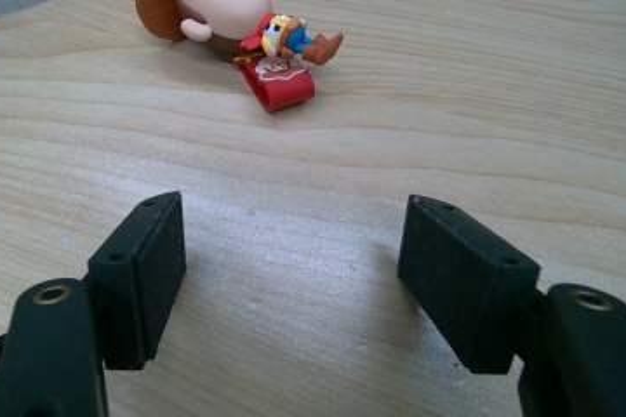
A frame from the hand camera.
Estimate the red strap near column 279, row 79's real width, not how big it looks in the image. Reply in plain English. Measured across, the red strap near column 279, row 79 comes to 21 mm.
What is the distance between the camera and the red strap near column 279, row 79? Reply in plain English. The red strap near column 279, row 79 sits 124 mm from the camera.
